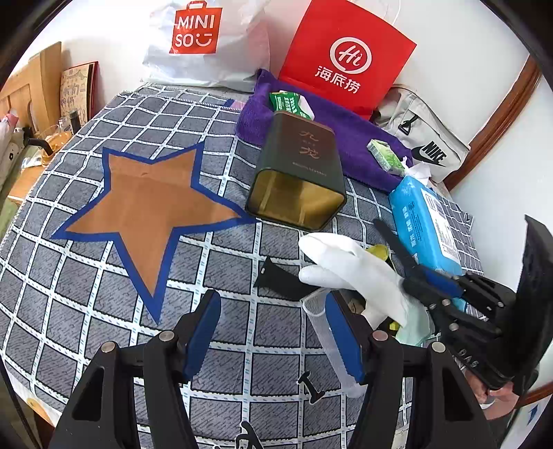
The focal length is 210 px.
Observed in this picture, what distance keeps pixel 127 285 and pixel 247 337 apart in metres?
0.10

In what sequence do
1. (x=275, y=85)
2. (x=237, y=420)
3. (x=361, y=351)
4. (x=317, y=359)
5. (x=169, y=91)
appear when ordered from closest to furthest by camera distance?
(x=361, y=351), (x=237, y=420), (x=317, y=359), (x=169, y=91), (x=275, y=85)

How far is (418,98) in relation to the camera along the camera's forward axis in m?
0.33

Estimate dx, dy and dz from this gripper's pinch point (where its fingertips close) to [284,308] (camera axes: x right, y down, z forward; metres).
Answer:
(0.009, 0.020, 0.033)

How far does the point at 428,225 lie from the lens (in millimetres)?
215

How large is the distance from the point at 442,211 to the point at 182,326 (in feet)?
1.17

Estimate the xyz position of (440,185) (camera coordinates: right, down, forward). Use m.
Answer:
(0.538, -0.176, 0.511)

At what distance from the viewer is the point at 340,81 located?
32.7 centimetres

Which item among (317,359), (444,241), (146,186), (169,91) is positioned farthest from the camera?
(169,91)

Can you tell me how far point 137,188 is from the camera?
171 mm

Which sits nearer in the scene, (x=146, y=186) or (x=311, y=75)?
(x=146, y=186)

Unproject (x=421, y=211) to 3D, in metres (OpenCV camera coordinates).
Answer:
(0.195, -0.038, 0.228)

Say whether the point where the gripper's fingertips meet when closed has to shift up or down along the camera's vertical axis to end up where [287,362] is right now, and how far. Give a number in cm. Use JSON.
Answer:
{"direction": "down", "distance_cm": 5.9}

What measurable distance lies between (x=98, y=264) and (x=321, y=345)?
0.20 metres

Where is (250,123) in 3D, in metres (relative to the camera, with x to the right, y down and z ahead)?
(-0.027, -0.143, 0.231)

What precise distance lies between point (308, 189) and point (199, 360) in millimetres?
142

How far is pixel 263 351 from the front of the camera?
0.14 meters

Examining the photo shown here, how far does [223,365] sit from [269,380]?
3.5 cm

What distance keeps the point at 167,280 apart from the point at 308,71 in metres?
0.43

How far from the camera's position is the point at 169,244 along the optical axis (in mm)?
158

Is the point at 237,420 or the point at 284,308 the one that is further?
the point at 284,308

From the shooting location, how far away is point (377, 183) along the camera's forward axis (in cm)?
28.8

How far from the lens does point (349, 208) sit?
0.26 m

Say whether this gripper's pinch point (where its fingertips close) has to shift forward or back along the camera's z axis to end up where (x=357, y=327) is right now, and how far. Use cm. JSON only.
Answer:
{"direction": "back", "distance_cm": 5.1}

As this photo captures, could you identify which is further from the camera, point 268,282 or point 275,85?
point 275,85

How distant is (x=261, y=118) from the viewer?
227 millimetres

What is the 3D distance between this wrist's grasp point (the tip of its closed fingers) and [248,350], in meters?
0.05
